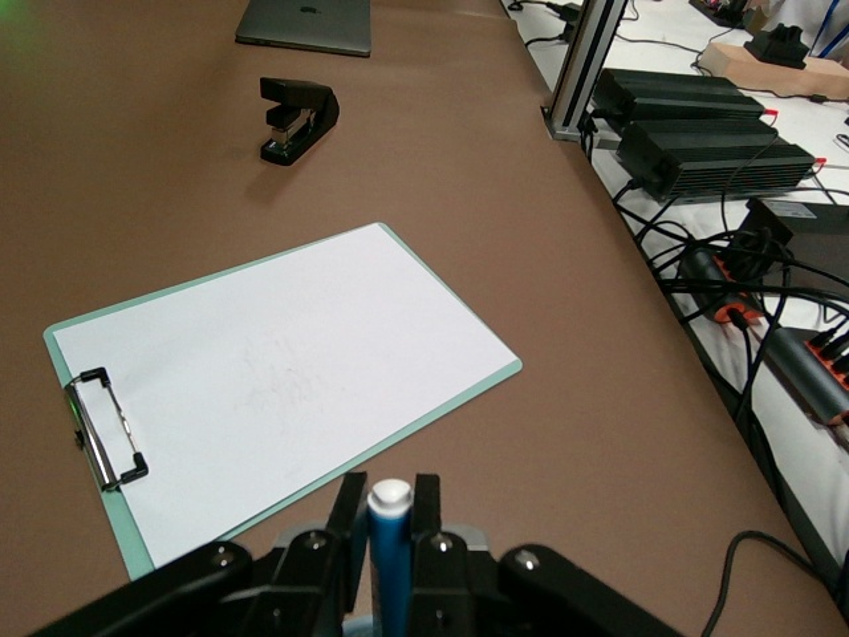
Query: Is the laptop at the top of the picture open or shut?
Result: It is shut.
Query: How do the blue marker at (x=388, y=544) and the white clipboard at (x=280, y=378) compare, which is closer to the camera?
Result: blue marker
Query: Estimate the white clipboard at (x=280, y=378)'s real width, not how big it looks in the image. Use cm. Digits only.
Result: 31.0
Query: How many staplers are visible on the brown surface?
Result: One stapler.
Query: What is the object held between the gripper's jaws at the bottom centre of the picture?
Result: It is a blue marker with a white end.
